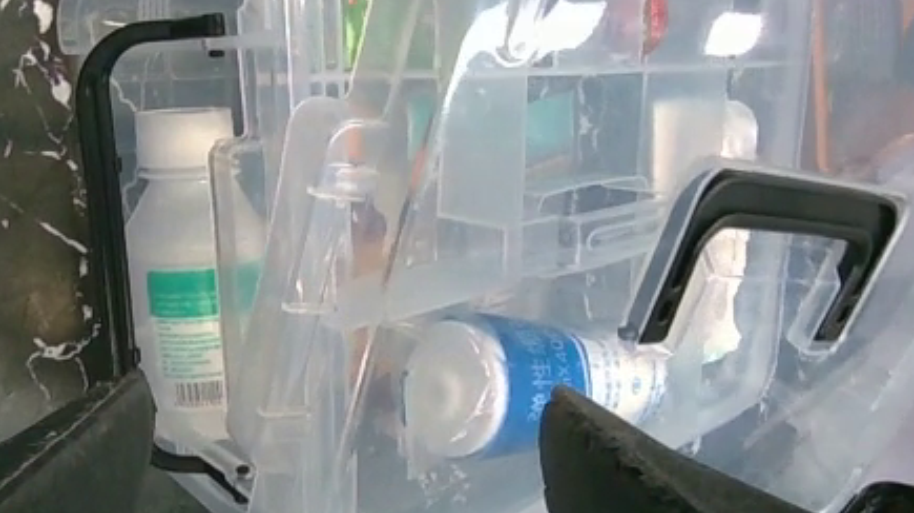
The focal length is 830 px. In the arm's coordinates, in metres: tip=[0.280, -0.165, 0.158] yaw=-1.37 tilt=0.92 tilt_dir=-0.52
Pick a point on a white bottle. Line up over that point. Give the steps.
White bottle: pixel (171, 228)
Spot straight below the gripper: (295, 377)
Gap right in the image ≈ 0.024 m, after correcting for the viewing angle (in raw pixels, the point is left of the landing spot)
Gap up in the image ≈ 0.016 m
Image right, in the arm's axes = (cos(yaw), sin(yaw)) = (cos(-1.37), sin(-1.37)) = (0.199, -0.980)
Image up, in the arm's axes = (-sin(yaw), cos(yaw)) = (0.980, 0.199)
Move = gap right * image right + gap up * image up = 0.024 * (0.199, -0.980) + 0.016 * (0.980, 0.199) = (0.020, -0.020) m
New position = tip + move = (0.280, -0.165) + (0.020, -0.020) = (0.300, -0.185) m
Length of the move = sqrt(0.020^2 + (-0.020)^2) = 0.028 m
Lined up before moving (within 0.02 m)? 0.028 >= 0.02, so no
